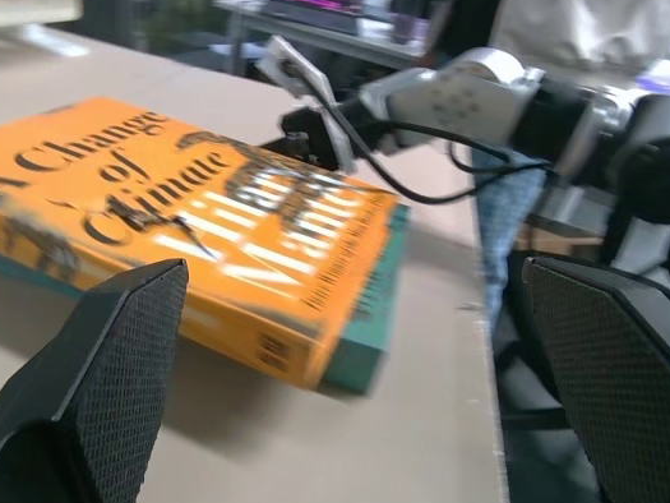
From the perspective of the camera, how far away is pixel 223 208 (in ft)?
0.84

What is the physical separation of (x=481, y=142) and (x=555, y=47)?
0.68 m

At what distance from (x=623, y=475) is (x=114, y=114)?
1.087 ft

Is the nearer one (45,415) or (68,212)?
(45,415)

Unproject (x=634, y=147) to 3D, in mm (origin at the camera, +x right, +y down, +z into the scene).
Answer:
(188, -65, 321)

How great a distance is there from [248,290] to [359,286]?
0.05 meters

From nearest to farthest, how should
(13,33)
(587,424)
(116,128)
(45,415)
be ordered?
(45,415), (587,424), (116,128), (13,33)

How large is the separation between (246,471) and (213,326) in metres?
0.06

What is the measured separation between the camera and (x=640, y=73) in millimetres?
936

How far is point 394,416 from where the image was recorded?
25.3 centimetres

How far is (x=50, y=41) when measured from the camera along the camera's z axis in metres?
0.65

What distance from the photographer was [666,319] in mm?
70

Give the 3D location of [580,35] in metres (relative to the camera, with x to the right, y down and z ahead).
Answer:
(0.440, -0.389, 0.910)

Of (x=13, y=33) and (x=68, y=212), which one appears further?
(x=13, y=33)

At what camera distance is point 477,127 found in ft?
1.21

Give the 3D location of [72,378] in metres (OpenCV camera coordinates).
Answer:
(-0.032, 0.016, 0.060)

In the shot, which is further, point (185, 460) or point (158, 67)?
point (158, 67)

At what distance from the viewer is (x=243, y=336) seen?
0.20m

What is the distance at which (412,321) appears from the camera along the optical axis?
322mm

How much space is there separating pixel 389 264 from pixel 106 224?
0.16 m

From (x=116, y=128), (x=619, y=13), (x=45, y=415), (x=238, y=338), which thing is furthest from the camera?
(x=619, y=13)

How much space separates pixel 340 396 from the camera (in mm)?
255

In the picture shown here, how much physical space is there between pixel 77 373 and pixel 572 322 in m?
0.08
